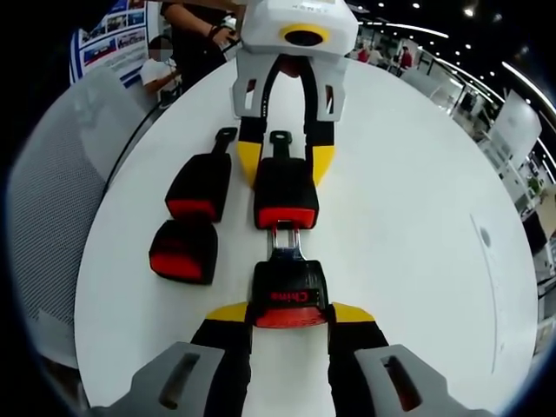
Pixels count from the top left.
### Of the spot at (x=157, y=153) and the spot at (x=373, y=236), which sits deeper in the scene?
The spot at (x=157, y=153) sits farther back.

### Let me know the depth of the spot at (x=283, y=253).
Its depth is about 13.7 centimetres.

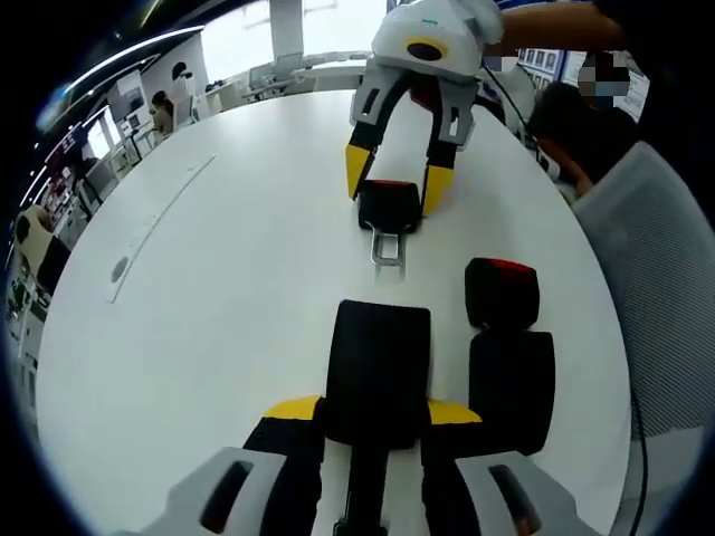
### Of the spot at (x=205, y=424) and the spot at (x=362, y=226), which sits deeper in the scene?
The spot at (x=362, y=226) sits farther back.

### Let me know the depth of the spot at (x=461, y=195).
Its depth is about 22.6 centimetres.

